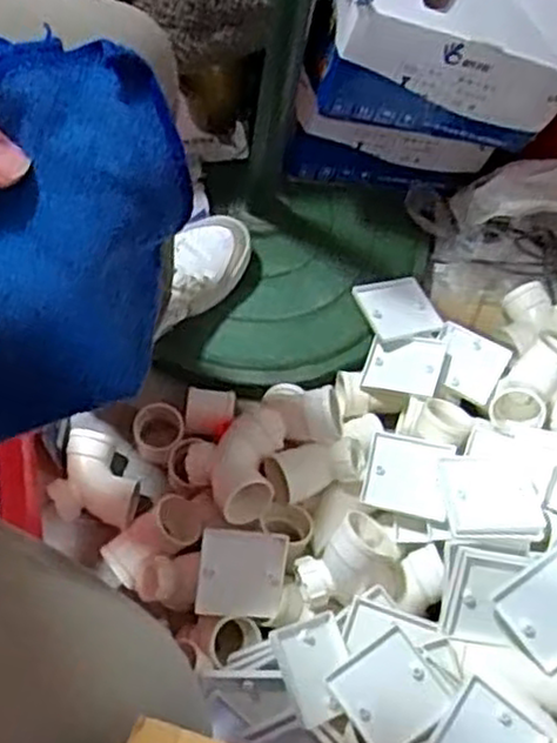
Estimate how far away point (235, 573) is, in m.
0.80
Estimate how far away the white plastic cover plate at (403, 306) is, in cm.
97.8
